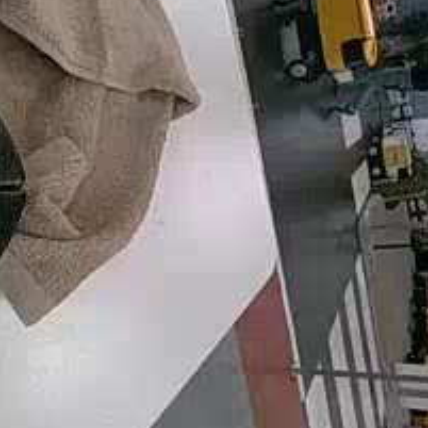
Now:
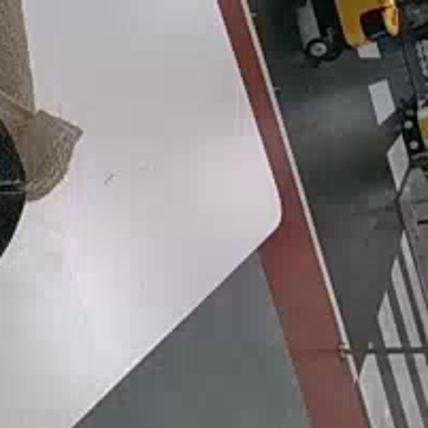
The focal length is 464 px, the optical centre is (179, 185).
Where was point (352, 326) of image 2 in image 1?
[304, 346]
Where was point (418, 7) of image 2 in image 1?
[393, 38]
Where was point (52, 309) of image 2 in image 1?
[64, 381]
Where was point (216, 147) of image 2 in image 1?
[225, 191]
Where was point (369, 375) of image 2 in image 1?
[315, 395]
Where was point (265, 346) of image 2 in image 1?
[221, 362]
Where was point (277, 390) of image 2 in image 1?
[229, 407]
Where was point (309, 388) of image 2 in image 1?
[259, 406]
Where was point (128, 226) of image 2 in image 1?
[142, 281]
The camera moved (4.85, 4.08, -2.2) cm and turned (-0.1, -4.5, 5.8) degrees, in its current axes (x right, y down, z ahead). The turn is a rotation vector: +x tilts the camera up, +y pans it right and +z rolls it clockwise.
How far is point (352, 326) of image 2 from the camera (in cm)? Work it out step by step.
In image 1: (304, 346)
Lens distortion: small
Corrected for the turn = (304, 346) rotated by (0.1, 4.5, -5.8) degrees = (360, 334)
Shift in x = 360 - 352 = 8 px, too small to triangulate
Depth by eye ≈ 344.1 cm
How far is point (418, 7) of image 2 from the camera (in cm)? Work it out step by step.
In image 1: (393, 38)
Lens distortion: small
Corrected for the turn = (393, 38) rotated by (0.1, 4.5, -5.8) degrees = (422, 8)
Shift in x = 422 - 418 = 4 px, too small to triangulate
Depth by eye ≈ 1208.7 cm
